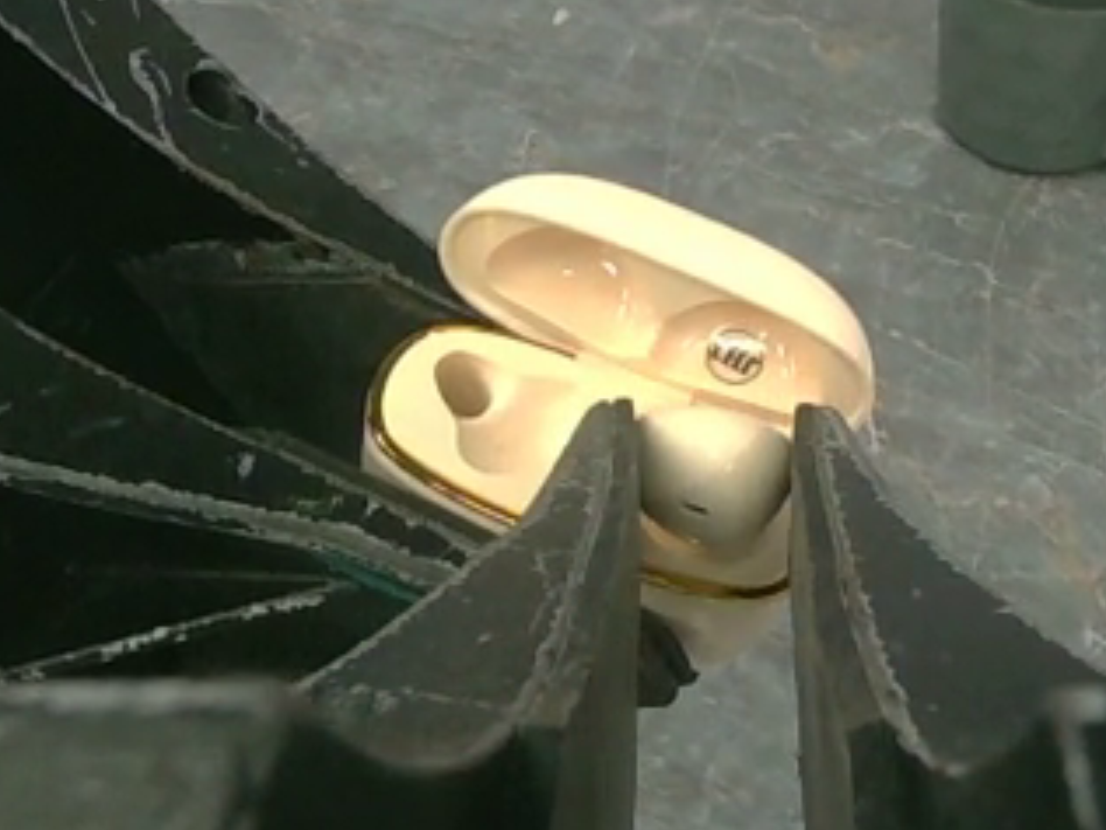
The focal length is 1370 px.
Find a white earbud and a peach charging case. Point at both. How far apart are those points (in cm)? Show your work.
White earbud: pixel (719, 467), depth ~ 15.0 cm
Peach charging case: pixel (617, 292), depth ~ 16.0 cm
Offset across the image ~ 2.2 cm
Depth offset = 16.0 - 15.0 = 1.0 cm
Distance = sqrt(offset across the image**2 + depth offset**2) = sqrt(2.2**2 + 1.0**2) = 2.4 cm
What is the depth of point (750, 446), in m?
0.151
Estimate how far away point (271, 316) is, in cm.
17.7
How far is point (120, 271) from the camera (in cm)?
18.0
